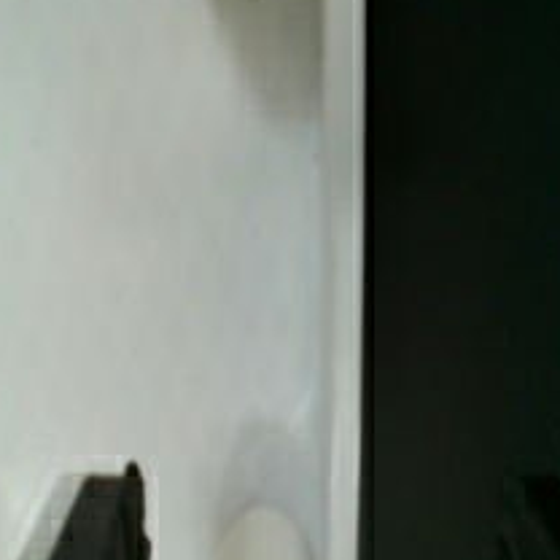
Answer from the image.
Quick one: depth of the spot at pixel (461, 138) (centimetres)? Answer: Roughly 14.0 centimeters
In three-dimensional space, how far apart are the spot at pixel (12, 348) and the spot at pixel (429, 265) (centimetres)? Answer: Roughly 14.5 centimeters
What distance is the spot at pixel (12, 348) from the camera at (centimetres)? Answer: Roughly 14.9 centimeters
